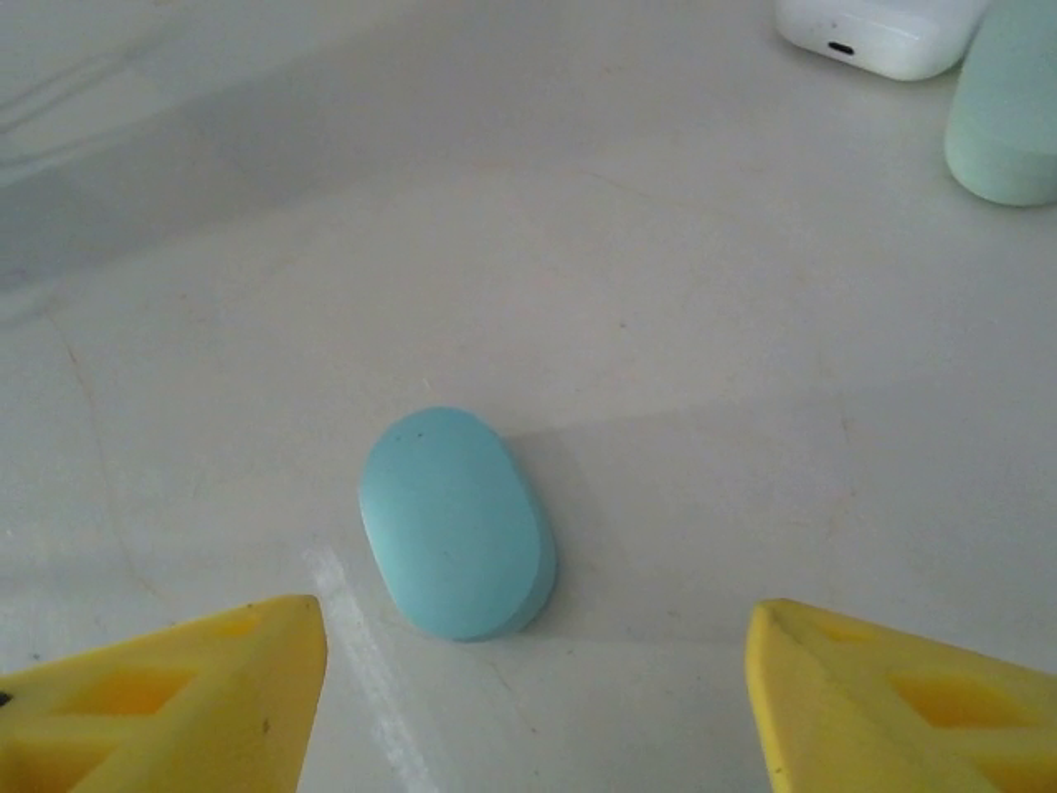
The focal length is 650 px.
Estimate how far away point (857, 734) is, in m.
0.06
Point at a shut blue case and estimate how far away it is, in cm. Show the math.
Position in the image: (455, 521)
Opposite edges: (408, 415), (504, 635)
Size in pixels = √((504 − 408)² + (635 − 415)²) = 240 px
True size ≈ 6.0 cm
Distance = focal length × true size / size in pixels = 650 × 6.0 / 240 = 16.2 cm
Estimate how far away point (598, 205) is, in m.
0.21
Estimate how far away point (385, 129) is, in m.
0.25
